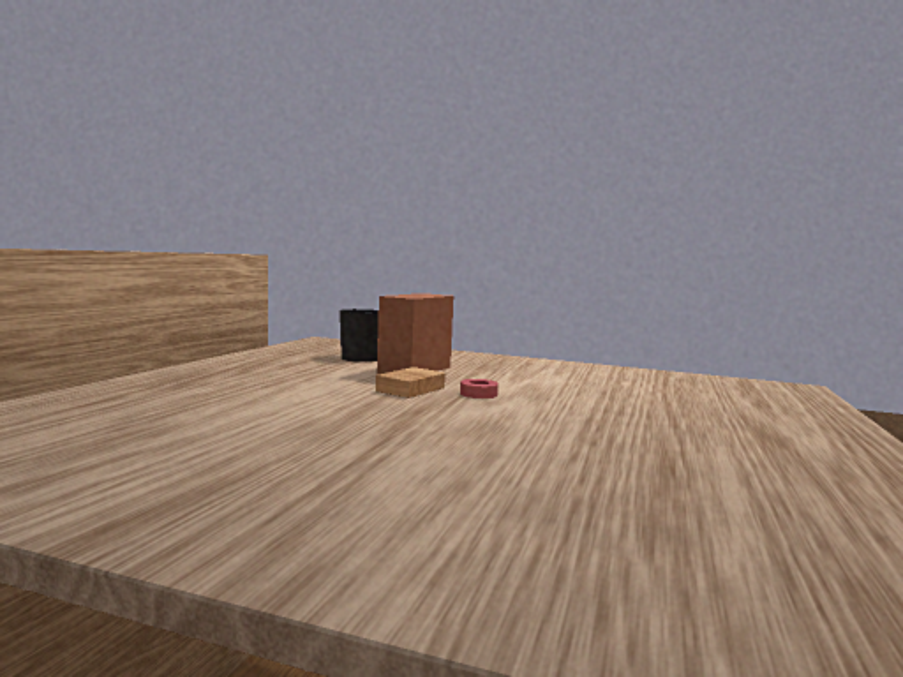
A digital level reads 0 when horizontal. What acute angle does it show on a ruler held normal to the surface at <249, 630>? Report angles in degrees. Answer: 0
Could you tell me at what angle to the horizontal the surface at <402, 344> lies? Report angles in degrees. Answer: 90
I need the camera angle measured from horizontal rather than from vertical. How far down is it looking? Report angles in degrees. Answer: 8
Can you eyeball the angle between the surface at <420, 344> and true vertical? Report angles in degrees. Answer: 0
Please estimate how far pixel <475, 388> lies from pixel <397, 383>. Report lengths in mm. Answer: 117
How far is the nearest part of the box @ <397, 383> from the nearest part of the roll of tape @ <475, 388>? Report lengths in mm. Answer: 33
